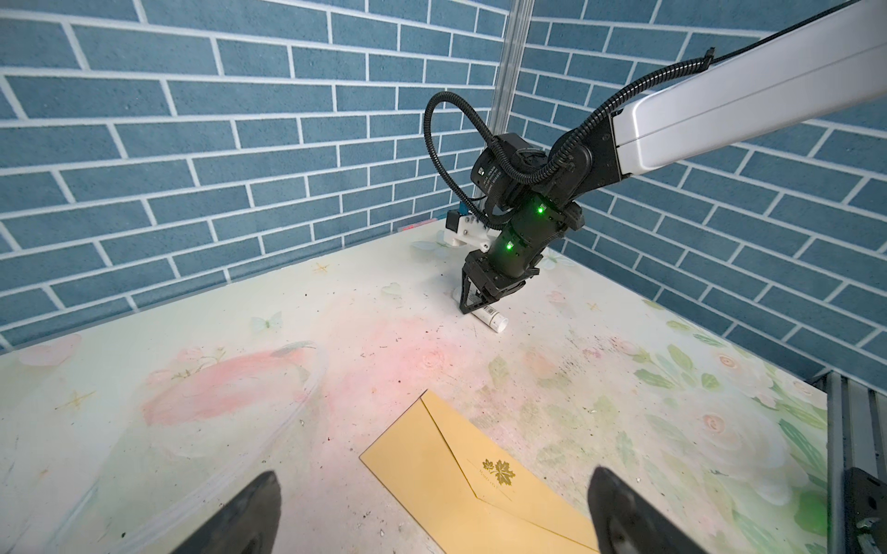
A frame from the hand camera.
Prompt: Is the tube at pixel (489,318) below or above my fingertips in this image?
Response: Above.

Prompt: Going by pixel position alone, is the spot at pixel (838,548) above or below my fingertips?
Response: Below.

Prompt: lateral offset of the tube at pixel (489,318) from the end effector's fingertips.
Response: 0.097 meters to the right.

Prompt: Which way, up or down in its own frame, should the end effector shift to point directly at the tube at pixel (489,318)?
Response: Down.

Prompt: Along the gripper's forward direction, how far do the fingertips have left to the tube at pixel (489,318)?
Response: Roughly 0.368 meters.

